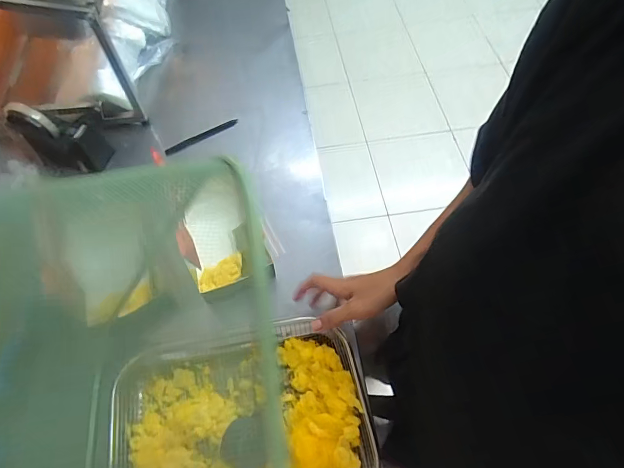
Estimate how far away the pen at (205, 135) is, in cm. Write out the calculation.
Edge pixels: (165, 153), (238, 119)
Actual size across the line of sight ≈ 15.4 cm
Size in pixels = √((238 - 165)² + (153 - 119)²) = 81 px
Focal length ≈ 390 px
Distance from the camera = focal length · actual size / size in pixels = 390 · 15.4 / 81 = 74.1 cm
